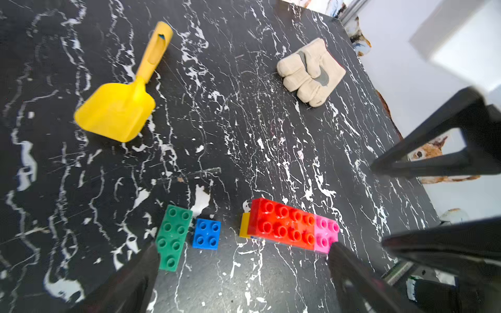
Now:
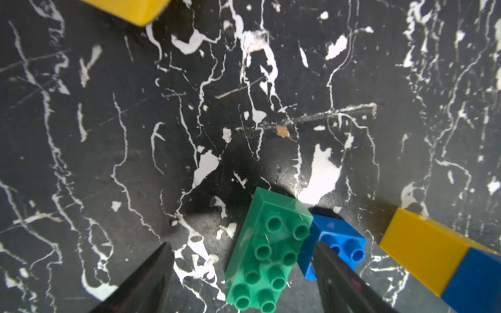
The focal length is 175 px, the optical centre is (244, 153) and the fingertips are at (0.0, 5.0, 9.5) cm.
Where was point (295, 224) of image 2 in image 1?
[183, 212]
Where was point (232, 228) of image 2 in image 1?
[154, 230]
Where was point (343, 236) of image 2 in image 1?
[209, 220]
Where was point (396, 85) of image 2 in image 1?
[226, 161]
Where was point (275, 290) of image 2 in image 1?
[174, 250]
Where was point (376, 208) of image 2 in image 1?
[232, 214]
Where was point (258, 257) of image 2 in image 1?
[165, 230]
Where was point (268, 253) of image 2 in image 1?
[170, 227]
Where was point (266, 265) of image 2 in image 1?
[169, 234]
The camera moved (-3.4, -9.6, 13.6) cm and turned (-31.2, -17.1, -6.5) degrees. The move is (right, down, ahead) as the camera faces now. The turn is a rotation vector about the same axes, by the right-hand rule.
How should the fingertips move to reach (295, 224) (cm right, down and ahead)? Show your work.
In image 1: (183, 212)
Lens distortion: small
Without the rotation = (183, 212) rotated by (31.2, 17.1, 6.5) degrees = (239, 109)
Parallax in y = 109 - 224 = -115 px
Pixels from centre = 109 - 153 = -44 px
Depth = (focal length · move down - pixels from centre · move ahead) / parallax = (175 · (-9.6) - (-44) · 13.6) / (-115) = (-1680 - (-598.4)) / (-115) = -1081.6 / (-115) = 9.4 cm
Right of the camera ≈ 2.7 cm
Down from the camera ≈ 3.6 cm
Offset = (right, down, depth) - fingertips = (2.7, 3.6, 9.4) - (0.0, 5.0, 9.5) = (2.7, -1.4, -0.1) cm
Would closing now pinch that exact spot? maybe
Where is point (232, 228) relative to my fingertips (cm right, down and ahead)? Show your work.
In image 1: (154, 230)
Lens distortion: small
Without the rotation = (154, 230) rotated by (31.2, 17.1, 6.5) degrees = (215, 121)
Parallax in y = 121 - 228 = -107 px
Pixels from centre = 121 - 153 = -32 px
Depth = (focal length · move down - pixels from centre · move ahead) / parallax = (175 · (-9.6) - (-32) · 13.6) / (-107) = (-1680 - (-435.2)) / (-107) = -1244.8 / (-107) = 11.6 cm
Right of the camera ≈ -0.8 cm
Down from the camera ≈ 4.7 cm
Offset = (right, down, depth) - fingertips = (-0.8, 4.7, 11.6) - (0.0, 5.0, 9.5) = (-0.8, -0.3, 2.1) cm
Would closing now pinch that exact spot? no
